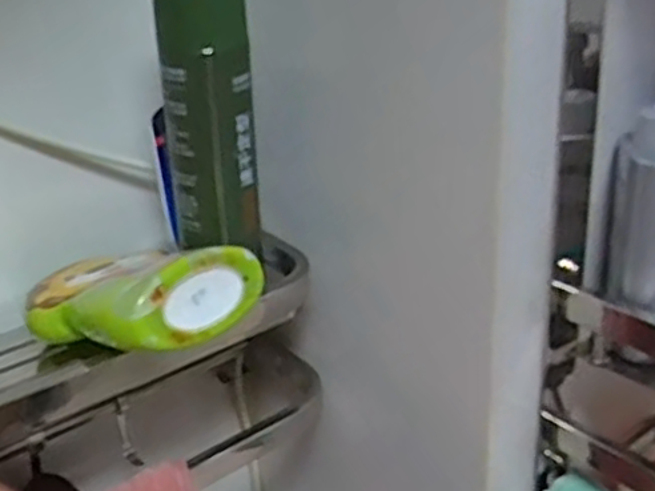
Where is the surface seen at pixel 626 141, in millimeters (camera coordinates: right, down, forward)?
(160, -55, 438)

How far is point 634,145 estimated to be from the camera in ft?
1.425

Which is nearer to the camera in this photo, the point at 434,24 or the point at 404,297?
the point at 434,24

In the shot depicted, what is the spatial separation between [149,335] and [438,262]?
20.1 centimetres

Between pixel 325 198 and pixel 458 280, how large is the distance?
110 millimetres

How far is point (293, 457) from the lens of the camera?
0.676 m

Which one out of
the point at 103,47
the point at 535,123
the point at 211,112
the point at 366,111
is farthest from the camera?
the point at 103,47

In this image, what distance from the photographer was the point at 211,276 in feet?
1.356

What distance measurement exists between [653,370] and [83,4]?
0.432 m

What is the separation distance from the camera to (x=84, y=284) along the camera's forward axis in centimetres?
46.7

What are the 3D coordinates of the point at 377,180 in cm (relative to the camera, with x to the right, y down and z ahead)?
(3.2, -4.2, 51.7)

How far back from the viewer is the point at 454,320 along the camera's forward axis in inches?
20.44

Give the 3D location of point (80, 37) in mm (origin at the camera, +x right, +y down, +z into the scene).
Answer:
(-171, -144, 558)

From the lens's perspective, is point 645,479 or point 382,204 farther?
point 382,204

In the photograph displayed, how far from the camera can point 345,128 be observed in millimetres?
522

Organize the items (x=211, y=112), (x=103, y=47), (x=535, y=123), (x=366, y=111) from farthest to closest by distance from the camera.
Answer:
1. (x=103, y=47)
2. (x=366, y=111)
3. (x=211, y=112)
4. (x=535, y=123)

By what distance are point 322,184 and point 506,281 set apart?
0.161m

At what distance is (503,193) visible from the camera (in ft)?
1.371

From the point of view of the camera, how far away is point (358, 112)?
1.668 ft

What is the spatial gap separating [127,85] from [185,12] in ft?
0.509

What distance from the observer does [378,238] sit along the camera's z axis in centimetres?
53.8

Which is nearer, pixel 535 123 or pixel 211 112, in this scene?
pixel 535 123

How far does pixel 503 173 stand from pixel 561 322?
0.117 m
